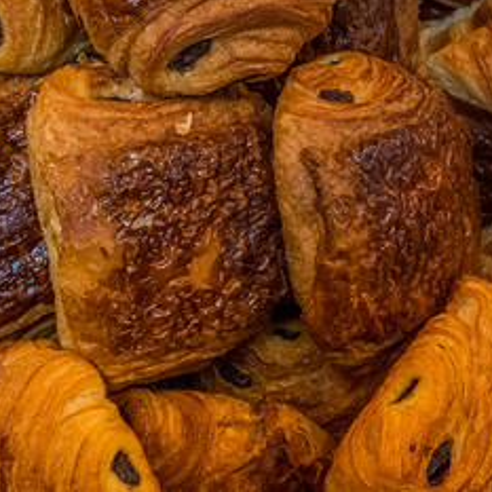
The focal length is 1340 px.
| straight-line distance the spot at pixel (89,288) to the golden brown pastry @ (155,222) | 28 mm |
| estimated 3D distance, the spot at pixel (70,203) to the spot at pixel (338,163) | 83 mm |
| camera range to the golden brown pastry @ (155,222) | 420 mm |
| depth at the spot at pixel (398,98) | 441 mm |
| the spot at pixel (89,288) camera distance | 415 mm |
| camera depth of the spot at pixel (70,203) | 408 mm |
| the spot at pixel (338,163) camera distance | 420 mm |
